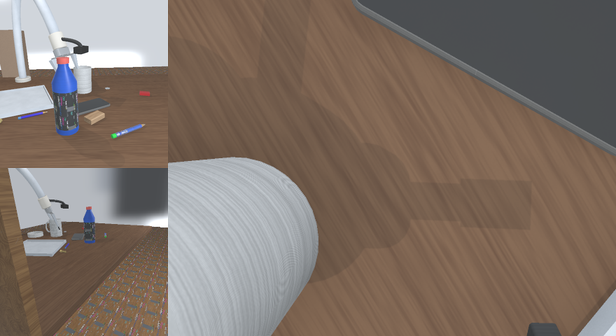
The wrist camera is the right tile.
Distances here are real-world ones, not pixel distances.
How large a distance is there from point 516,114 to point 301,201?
0.353ft

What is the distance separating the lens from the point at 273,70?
0.598 feet

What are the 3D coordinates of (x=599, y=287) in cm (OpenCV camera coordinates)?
(9.8, 5.6, 18.4)

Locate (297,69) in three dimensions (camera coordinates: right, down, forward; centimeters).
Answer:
(-4.5, -4.7, 18.2)

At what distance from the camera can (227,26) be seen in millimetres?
182

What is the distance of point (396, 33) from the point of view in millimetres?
178

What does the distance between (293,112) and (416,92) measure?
0.196 ft

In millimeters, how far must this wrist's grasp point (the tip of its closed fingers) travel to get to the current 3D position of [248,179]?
69

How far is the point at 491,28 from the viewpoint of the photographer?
0.557 feet

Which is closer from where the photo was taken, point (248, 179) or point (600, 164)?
point (248, 179)

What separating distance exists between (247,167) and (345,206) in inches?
1.94

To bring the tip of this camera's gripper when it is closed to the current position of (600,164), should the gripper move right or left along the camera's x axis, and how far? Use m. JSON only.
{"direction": "right", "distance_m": 0.108}

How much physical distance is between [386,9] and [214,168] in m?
0.099

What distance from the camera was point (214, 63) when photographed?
18.3cm

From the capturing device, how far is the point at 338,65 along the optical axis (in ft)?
0.594

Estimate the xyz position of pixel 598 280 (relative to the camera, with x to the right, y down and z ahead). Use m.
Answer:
(0.097, 0.053, 0.184)

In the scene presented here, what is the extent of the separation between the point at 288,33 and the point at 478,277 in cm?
14.8

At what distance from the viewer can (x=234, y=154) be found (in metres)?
0.186

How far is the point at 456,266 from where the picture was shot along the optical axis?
186mm

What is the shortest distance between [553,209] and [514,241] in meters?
0.024

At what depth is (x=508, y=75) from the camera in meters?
0.171
